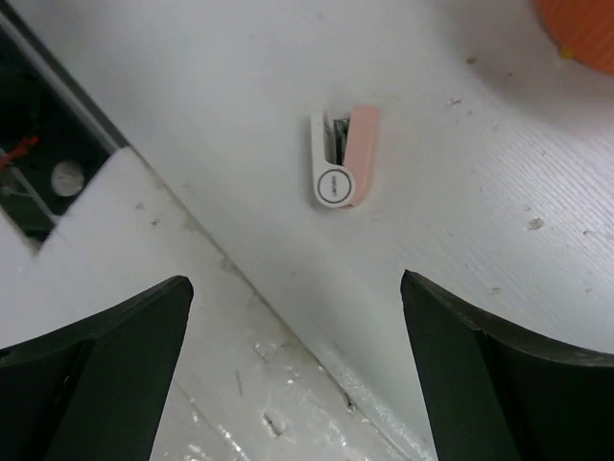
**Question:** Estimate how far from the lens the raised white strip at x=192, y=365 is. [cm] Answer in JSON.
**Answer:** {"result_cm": 27.8}

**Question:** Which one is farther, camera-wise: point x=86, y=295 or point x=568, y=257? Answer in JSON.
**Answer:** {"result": "point x=86, y=295"}

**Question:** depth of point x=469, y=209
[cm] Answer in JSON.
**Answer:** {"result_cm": 23.4}

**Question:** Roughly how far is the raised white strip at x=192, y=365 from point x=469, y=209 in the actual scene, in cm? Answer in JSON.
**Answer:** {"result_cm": 22.1}

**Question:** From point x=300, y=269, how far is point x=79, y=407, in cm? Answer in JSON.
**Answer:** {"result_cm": 18.8}

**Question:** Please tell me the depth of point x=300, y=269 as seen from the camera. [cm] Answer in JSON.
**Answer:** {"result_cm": 26.1}

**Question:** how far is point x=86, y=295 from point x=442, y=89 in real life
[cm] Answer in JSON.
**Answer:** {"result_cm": 30.8}

